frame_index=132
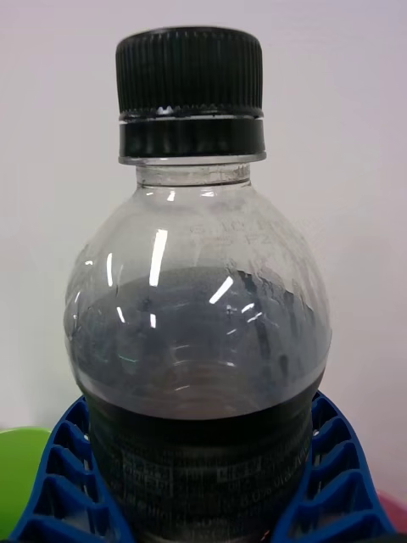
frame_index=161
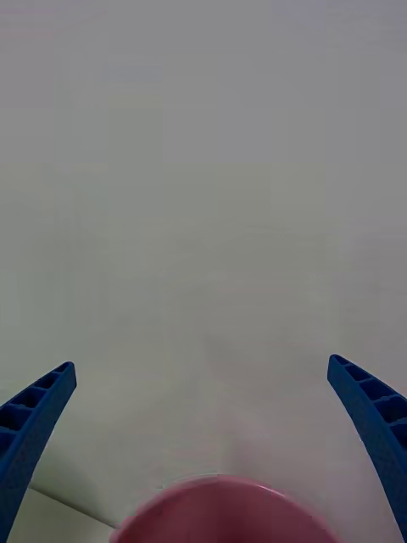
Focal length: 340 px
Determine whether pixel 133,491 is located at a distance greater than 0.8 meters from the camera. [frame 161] No
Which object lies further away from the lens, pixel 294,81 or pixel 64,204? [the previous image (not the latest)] Pixel 64,204
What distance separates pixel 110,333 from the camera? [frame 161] 0.305 meters
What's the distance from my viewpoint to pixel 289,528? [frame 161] 0.218 meters
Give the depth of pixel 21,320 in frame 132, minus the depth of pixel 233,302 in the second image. 0.263 meters
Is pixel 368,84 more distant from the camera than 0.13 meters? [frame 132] Yes
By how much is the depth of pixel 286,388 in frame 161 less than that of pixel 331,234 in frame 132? 0.041 meters
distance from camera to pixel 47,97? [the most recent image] 0.258 meters
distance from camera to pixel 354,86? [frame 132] 0.269 meters
